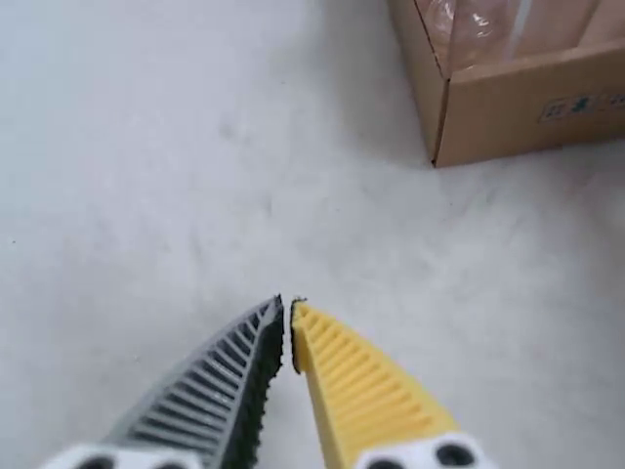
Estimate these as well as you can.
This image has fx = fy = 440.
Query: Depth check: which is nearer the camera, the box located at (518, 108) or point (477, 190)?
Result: box located at (518, 108)
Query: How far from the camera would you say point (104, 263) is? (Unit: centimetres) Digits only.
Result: 19.7
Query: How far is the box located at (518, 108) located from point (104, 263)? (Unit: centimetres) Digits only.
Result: 18.0
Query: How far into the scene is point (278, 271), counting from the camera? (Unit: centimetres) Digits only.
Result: 18.2
